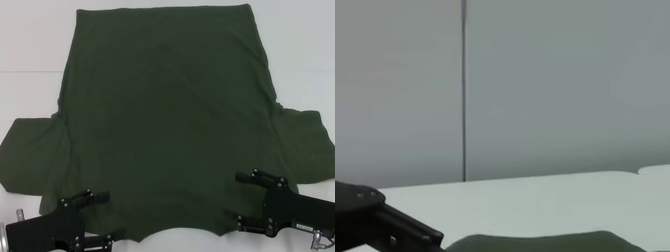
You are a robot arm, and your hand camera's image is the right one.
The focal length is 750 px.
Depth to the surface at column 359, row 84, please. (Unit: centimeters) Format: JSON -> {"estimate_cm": 83.9}
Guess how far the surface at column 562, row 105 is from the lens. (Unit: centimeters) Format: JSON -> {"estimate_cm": 92.5}
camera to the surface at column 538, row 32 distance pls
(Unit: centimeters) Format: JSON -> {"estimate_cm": 89.7}
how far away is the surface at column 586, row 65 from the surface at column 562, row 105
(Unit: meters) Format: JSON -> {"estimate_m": 0.056}
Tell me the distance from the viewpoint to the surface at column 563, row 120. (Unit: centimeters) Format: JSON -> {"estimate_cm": 92.9}
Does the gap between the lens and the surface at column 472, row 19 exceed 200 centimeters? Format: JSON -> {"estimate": false}
